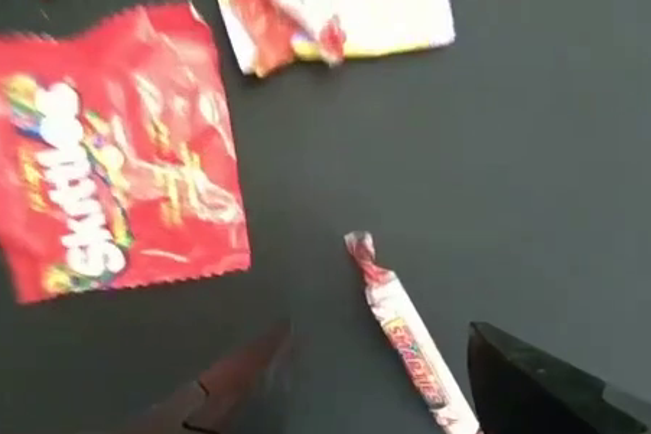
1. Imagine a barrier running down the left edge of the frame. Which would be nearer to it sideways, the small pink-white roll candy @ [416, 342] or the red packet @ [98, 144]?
The red packet
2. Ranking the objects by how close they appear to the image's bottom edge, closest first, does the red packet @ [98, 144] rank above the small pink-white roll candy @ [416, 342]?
No
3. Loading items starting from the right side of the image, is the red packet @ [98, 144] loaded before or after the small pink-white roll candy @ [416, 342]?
After
